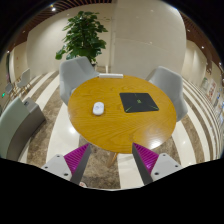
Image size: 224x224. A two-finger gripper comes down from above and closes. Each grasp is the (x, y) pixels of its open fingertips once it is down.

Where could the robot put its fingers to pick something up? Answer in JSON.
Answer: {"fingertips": [[92, 109], [105, 109]]}

